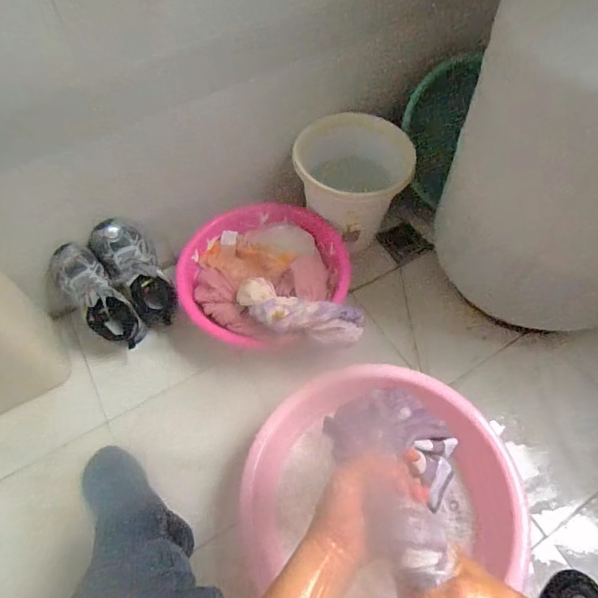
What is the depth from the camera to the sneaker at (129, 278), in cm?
90.9
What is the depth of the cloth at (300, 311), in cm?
79.5
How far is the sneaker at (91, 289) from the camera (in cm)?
86.6
